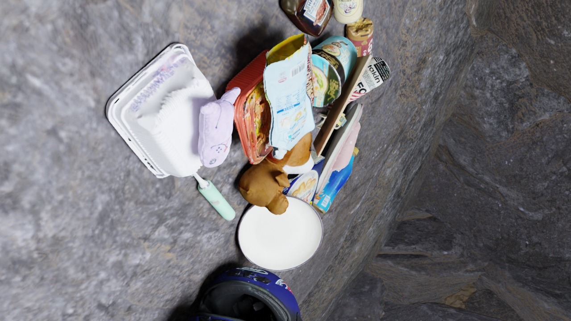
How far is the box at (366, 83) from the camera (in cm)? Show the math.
Edge pixels: (376, 57), (348, 103)
Real span across the view: about 12.2 cm
Span in the image = sqrt((376 - 348)^2 + (103 - 57)^2) = 54 px
Focal length: about 410 px
Depth = focal length * real span / span in the image = 410 * 12.2 / 54 = 92.6 cm
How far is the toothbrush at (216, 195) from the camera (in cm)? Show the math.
Edge pixels: (194, 174), (233, 219)
Real span across the view: about 10.6 cm
Span in the image = sqrt((233 - 194)^2 + (219 - 174)^2) = 60 px
Depth = focal length * real span / span in the image = 410 * 10.6 / 60 = 72.4 cm
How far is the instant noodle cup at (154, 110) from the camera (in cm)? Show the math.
Edge pixels: (127, 80), (200, 167)
Real span across the view: about 15.3 cm
Span in the image = sqrt((200 - 127)^2 + (167 - 80)^2) = 114 px
Depth = focal length * real span / span in the image = 410 * 15.3 / 114 = 55.0 cm
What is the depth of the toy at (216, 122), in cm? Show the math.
Edge pixels: (225, 92), (212, 167)
Real span across the view: about 10.1 cm
Span in the image = sqrt((225 - 212)^2 + (167 - 92)^2) = 76 px
Depth = focal length * real span / span in the image = 410 * 10.1 / 76 = 54.5 cm
